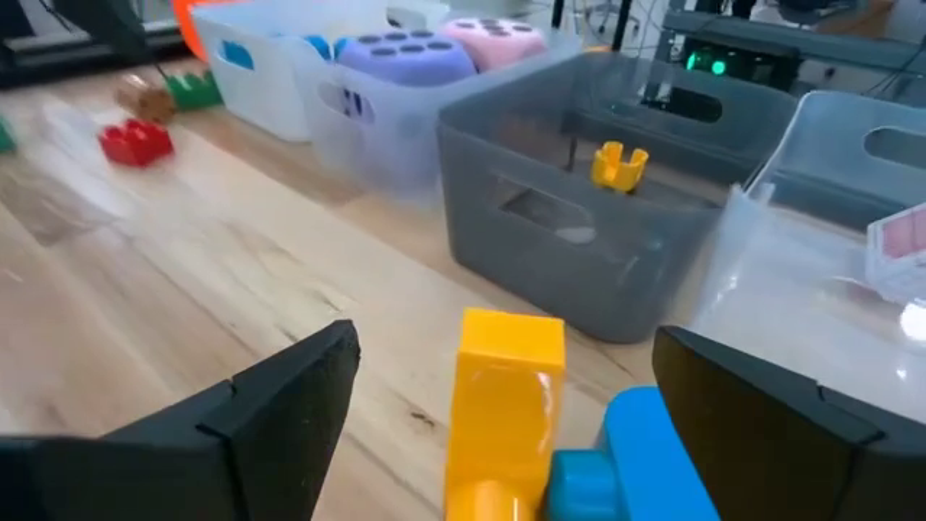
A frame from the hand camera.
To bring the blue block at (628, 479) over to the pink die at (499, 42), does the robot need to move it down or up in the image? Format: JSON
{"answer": "up"}

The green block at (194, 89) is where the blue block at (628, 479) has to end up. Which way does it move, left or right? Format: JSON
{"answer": "left"}

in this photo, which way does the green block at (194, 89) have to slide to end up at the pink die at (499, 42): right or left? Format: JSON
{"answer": "right"}

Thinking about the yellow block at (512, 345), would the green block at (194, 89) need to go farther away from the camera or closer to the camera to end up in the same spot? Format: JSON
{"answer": "closer"}

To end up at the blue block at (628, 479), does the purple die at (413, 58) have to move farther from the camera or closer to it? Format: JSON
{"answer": "closer"}

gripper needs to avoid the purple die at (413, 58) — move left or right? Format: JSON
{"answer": "right"}

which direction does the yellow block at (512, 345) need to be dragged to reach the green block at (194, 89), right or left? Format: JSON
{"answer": "left"}

